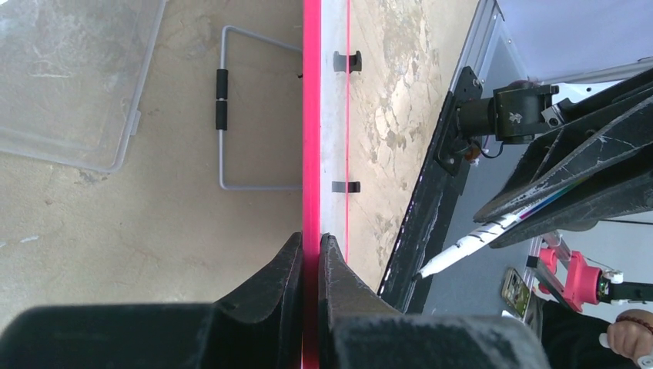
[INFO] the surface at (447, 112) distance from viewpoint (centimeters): 57
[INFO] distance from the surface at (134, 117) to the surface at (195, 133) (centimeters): 5
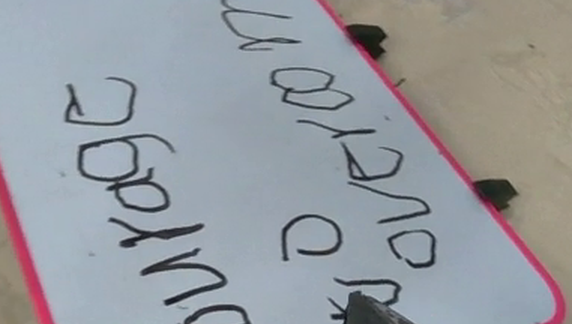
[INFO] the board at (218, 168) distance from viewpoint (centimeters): 36
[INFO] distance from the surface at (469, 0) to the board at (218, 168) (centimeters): 27
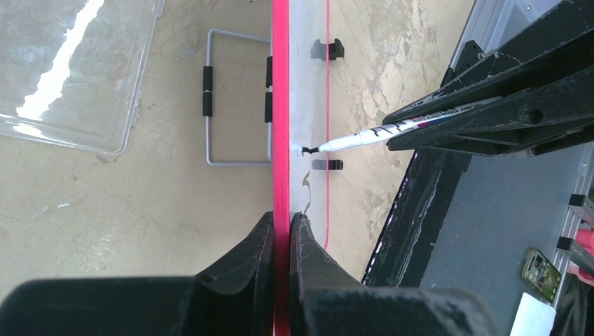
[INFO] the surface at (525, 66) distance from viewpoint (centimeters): 15
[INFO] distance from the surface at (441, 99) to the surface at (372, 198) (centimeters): 29
